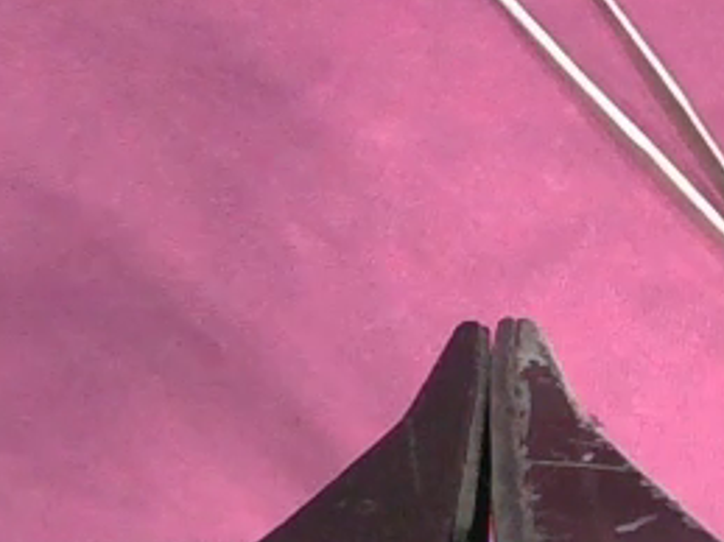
- sensor-to-spot at pixel column 714, row 375 distance (centimeters): 24.5
- the spot at pixel column 157, row 258 camera distance (centimeters): 20.6
- the spot at pixel column 188, row 512 z distance from camera (centimeters): 21.5
- the spot at pixel column 507, row 453 distance from viewpoint (centimeters): 10.1
- estimated depth of the spot at pixel column 244, row 127 (centimeters): 20.7
- the spot at pixel column 683, row 481 camera range (centimeters): 24.8
- viewer distance to the spot at pixel column 605, row 118 (centimeters): 22.8
